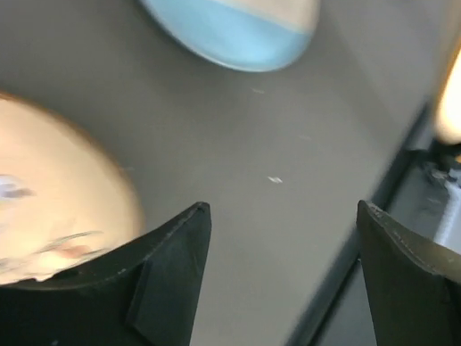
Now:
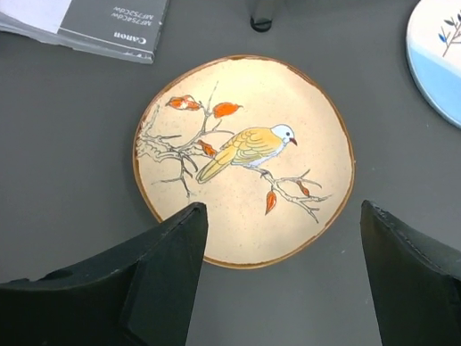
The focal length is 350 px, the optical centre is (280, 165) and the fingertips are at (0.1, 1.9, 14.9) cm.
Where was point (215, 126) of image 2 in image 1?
out of view
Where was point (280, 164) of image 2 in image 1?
[21, 236]
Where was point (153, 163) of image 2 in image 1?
out of view
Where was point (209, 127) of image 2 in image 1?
out of view
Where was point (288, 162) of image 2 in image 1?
[33, 227]
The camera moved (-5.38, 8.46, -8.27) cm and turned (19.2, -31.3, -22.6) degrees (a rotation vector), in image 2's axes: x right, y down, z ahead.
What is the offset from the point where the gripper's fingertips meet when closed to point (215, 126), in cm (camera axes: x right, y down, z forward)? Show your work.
Same point in image 1: out of view, so can't triangulate
Depth ~ 33.9 cm
Right of the camera = (x - centre x) * depth / focal length = (215 - 280) * 33.9 / 350 = -6.3 cm
Down from the camera = (y - centre y) * depth / focal length = (126 - 165) * 33.9 / 350 = -3.8 cm
From the fingertips = (right, down, depth) - fingertips = (-6.3, -3.8, 33.9) - (0.1, 1.9, 14.9) = (-6.4, -5.7, 19.0) cm
Between the fingers? no
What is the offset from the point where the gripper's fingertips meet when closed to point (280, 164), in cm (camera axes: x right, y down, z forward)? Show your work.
Same point in image 1: (21, 236)
Lens distortion: small
With the camera's turn undone = (21, 236) rotated by (-19.2, 31.3, 22.6) degrees = (210, 279)
Disparity in y = 279 - 164 = 115 px
Pixels from centre = 279 - 165 = 114 px
Depth = (focal length * move down - pixels from centre * move ahead) / disparity = (350 * 8.46 - 114 * (-8.27)) / 115 = (2961 - (-942.78)) / 115 = 3903.78 / 115 = 33.9 cm
Right of the camera = (x - centre x) * depth / focal length = (280 - 280) * 33.9 / 350 = 0.0 cm
Down from the camera = (y - centre y) * depth / focal length = (164 - 165) * 33.9 / 350 = -0.1 cm
From the fingertips = (right, down, depth) - fingertips = (0.0, -0.1, 33.9) - (0.1, 1.9, 14.9) = (-0.1, -2.0, 19.0) cm
Between the fingers? no
